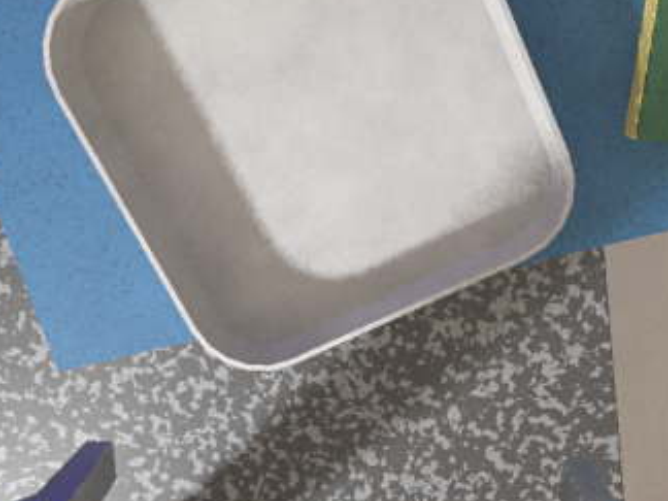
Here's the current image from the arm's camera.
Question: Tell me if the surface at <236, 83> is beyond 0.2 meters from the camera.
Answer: yes

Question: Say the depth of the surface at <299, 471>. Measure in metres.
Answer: ~0.550 meters

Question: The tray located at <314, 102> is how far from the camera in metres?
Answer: ~0.478 meters

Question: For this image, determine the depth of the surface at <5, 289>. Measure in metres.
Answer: ~0.530 meters

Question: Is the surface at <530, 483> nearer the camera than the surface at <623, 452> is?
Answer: yes

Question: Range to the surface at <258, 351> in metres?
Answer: ~0.499 meters

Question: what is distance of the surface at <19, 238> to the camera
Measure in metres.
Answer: ~0.518 meters

